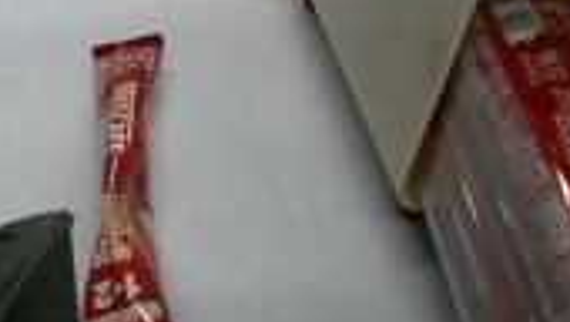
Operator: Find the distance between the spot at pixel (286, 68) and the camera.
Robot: 0.284 m
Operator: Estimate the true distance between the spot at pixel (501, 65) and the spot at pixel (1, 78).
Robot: 0.174 m
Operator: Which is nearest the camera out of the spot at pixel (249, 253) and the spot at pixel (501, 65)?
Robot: The spot at pixel (501, 65)
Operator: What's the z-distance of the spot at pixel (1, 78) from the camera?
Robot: 0.258 m
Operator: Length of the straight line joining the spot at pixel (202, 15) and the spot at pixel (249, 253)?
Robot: 0.128 m
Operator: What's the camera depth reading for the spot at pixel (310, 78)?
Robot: 0.281 m
